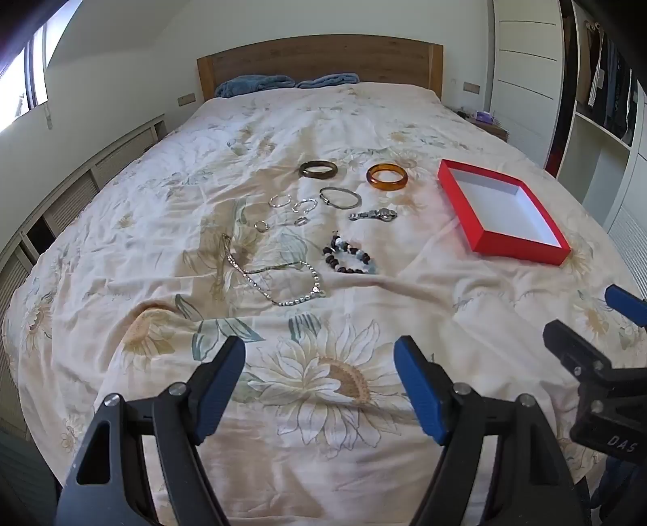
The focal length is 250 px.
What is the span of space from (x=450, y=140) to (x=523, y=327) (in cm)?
63.9

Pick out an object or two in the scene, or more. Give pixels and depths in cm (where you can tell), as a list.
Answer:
- bedspread (332, 376): 18.5 cm
- wooden headboard (320, 57)
- beaded necklace (279, 279)
- wristwatch (374, 215): 35.4 cm
- slim metal bangle (340, 197)

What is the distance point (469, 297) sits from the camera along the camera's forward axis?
24.2 centimetres

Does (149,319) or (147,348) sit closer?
(147,348)

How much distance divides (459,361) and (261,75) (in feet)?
6.532

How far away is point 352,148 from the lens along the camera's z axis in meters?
0.526

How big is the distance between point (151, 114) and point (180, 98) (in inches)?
11.19

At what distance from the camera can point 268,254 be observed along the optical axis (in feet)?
1.011

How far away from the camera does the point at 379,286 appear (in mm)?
256

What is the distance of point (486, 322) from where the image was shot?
0.705ft

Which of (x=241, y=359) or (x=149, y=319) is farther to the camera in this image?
(x=149, y=319)

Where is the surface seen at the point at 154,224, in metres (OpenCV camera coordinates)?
(-0.284, -0.082, 0.353)

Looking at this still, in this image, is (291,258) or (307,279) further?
(291,258)

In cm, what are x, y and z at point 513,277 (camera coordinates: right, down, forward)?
(25.1, 0.6, 25.1)

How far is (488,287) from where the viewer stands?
24.5 cm

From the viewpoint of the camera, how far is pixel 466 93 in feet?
4.658

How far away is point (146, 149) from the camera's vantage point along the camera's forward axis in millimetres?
1426

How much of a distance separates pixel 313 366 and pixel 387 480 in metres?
0.112
